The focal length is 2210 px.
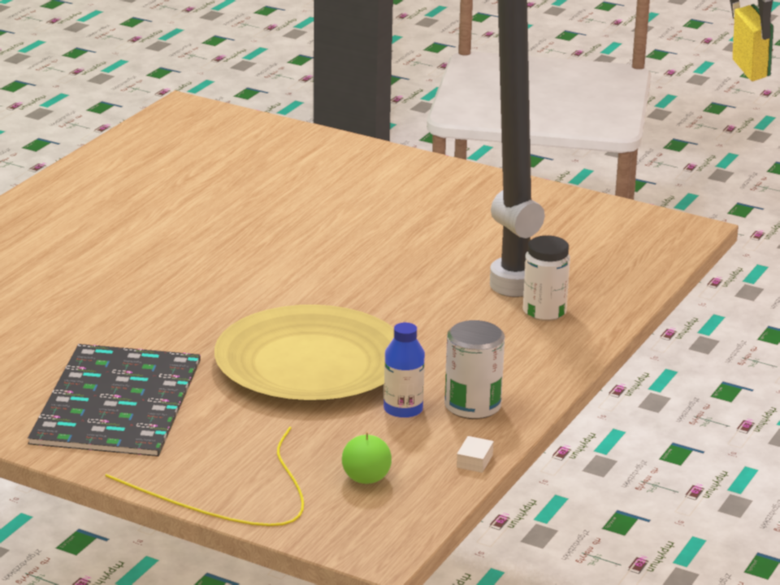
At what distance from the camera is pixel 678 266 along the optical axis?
325.1cm

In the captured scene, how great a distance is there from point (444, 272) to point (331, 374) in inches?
13.65

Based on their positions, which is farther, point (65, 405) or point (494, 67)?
point (494, 67)

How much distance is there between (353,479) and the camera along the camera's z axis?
2701 mm

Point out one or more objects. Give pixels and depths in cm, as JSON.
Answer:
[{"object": "block", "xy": [474, 454], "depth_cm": 274.1}]

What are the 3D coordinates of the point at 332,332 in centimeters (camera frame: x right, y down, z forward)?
(-7.9, 5.5, 303.7)

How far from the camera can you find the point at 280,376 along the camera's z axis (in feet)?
9.621

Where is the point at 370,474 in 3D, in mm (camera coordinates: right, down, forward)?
(-23, 220, 2685)

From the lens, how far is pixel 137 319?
3.071 m

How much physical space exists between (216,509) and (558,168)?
9.502 feet

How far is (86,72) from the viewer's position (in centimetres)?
590.8

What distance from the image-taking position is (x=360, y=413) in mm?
2862

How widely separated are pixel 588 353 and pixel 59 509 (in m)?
1.398

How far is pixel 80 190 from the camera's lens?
3.436 meters

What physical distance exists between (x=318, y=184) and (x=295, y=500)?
0.901m

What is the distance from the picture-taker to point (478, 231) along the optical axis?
3.337 m

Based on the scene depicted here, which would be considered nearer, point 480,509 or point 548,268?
point 480,509

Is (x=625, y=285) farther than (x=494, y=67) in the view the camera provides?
No
